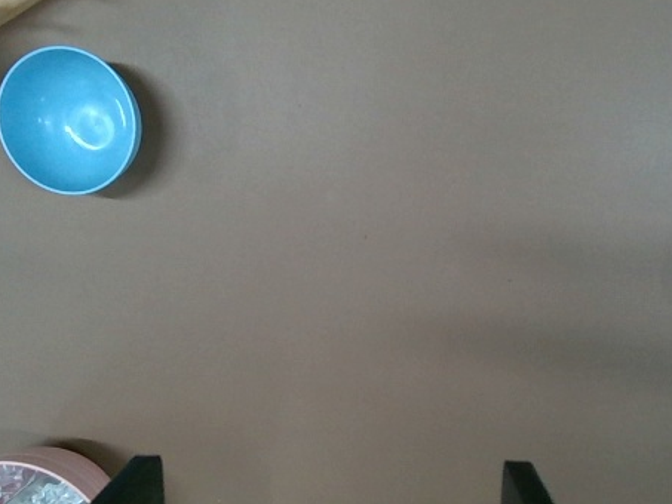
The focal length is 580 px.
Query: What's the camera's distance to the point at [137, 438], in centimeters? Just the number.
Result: 66.0
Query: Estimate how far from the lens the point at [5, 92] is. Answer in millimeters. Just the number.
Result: 557
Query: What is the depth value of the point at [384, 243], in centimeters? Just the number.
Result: 59.6
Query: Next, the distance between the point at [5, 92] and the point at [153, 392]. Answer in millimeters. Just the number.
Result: 336
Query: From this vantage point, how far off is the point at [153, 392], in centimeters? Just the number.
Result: 64.9
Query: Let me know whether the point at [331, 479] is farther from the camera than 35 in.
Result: No.
